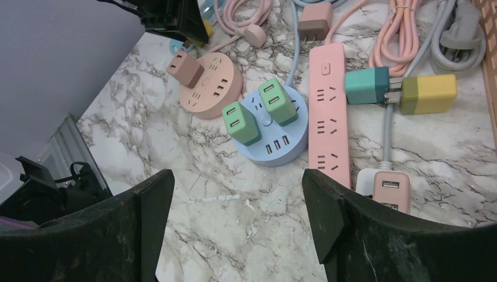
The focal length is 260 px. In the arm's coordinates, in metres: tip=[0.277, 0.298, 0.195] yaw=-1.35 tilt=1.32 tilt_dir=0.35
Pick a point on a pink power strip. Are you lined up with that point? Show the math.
Pink power strip: at (328, 133)
Where the gripper would land if lowered vertically: (312, 212)
Gap right in the image ≈ 0.035 m
Gap up in the image ≈ 0.082 m
Image right, in the arm's axes = (cos(yaw), sin(yaw)) = (cos(-1.35), sin(-1.35)) = (0.219, -0.976)
Image up, in the arm's axes = (-sin(yaw), cos(yaw)) = (0.976, 0.219)
Move = gap right × image right + gap up × image up = 0.035 × (0.219, -0.976) + 0.082 × (0.976, 0.219) = (0.088, -0.016) m
New position = tip + move = (0.277, 0.298) + (0.088, -0.016) = (0.365, 0.282) m
Length of the move = √(0.088² + (-0.016)²) = 0.089 m
Lined up (within 0.02 m)? 0.089 ≥ 0.02, so no
